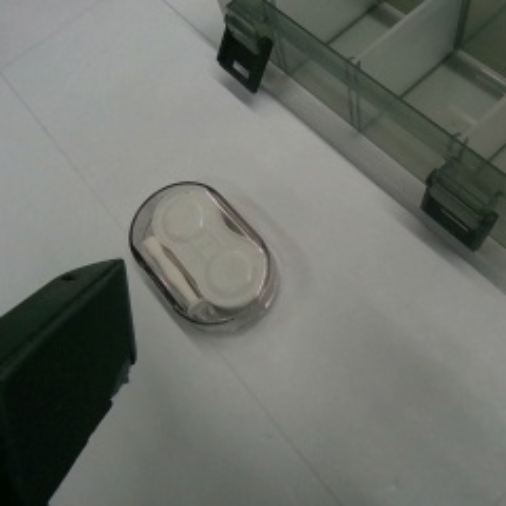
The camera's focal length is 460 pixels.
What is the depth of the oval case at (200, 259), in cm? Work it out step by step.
Actual size ≈ 4.1 cm
Edges: (164, 296), (243, 217)
Size in the image = √((243 - 164)² + (296 - 217)²) = 112 px
Distance from the camera = focal length × actual size / size in the image = 460 × 4.1 / 112 = 16.8 cm
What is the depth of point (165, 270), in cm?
17.0
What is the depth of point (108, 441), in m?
0.17
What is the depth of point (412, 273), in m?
0.17
